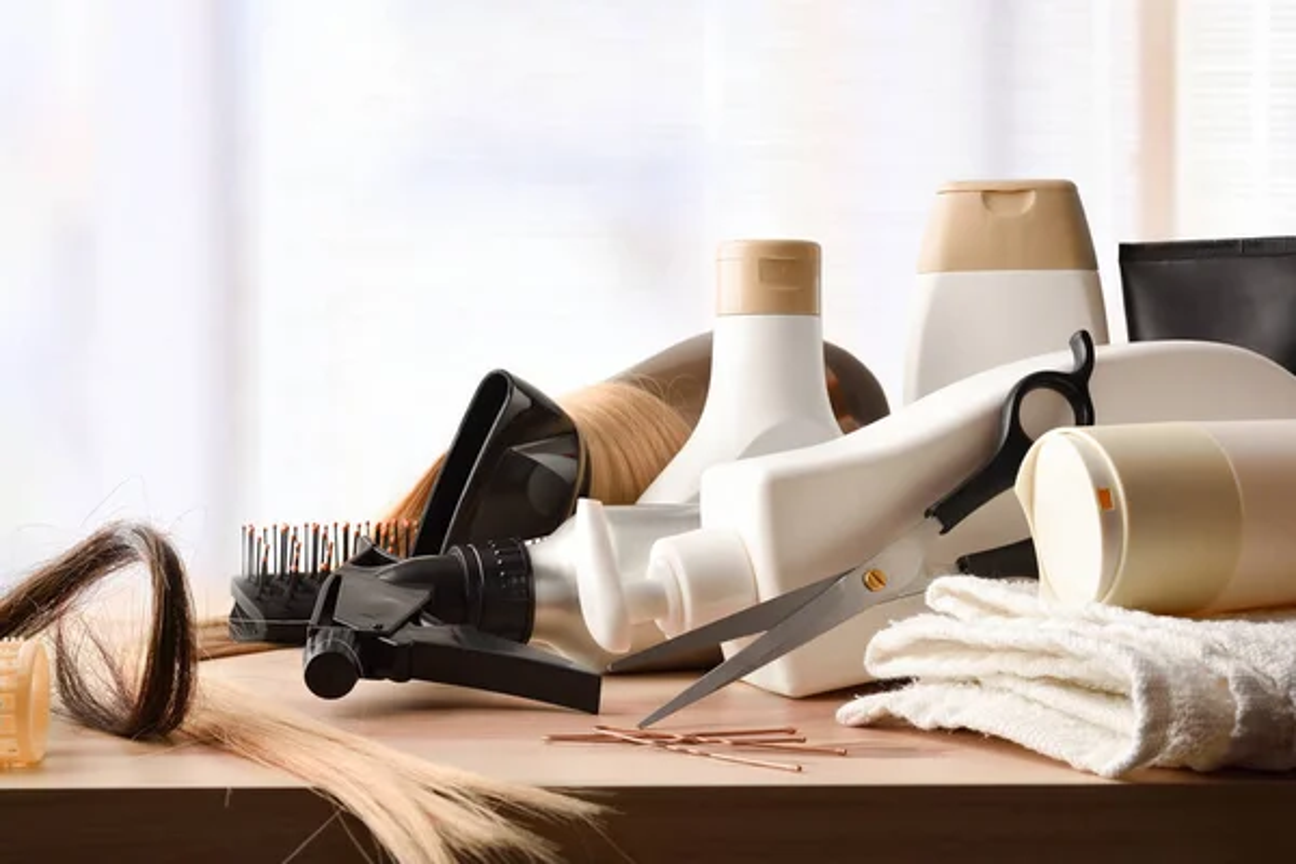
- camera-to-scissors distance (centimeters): 75.7
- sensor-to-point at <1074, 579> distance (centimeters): 70.2
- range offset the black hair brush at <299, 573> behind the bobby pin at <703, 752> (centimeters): 20.6
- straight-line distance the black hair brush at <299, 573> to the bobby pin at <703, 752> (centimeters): 25.4
